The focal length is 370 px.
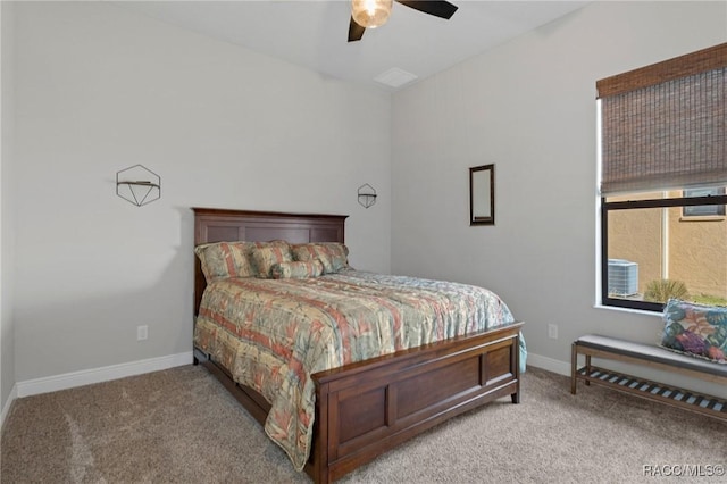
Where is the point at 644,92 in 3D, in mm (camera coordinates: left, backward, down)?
(-2110, -2805, -1121)

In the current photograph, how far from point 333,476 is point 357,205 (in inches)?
133

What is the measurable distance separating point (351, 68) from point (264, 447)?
3819mm

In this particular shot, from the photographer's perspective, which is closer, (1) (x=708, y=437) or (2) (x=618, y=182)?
(1) (x=708, y=437)

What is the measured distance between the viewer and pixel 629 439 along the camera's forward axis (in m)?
2.15

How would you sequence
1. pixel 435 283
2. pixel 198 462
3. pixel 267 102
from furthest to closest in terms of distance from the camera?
pixel 267 102 → pixel 435 283 → pixel 198 462

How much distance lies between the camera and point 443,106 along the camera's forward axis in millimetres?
4316

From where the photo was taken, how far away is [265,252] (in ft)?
11.1

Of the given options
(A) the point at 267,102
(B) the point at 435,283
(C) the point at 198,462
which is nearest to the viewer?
(C) the point at 198,462

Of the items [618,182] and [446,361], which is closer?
[446,361]

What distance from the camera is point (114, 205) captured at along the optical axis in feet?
10.1

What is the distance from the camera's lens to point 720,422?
2.32 m

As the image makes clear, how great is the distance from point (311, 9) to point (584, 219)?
2.89 meters

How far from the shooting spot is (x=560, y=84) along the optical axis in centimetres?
327

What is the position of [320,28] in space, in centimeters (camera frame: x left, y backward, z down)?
(39, -346, -197)

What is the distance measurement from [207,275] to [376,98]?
3128mm

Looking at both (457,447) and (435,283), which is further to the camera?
(435,283)

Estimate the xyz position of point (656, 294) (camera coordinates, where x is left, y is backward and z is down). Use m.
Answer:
(-2.26, -2.89, 0.41)

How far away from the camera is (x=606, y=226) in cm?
308

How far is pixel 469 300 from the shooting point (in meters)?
2.45

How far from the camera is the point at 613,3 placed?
2.92 meters

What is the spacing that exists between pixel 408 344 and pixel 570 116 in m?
2.51

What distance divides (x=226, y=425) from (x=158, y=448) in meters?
0.37
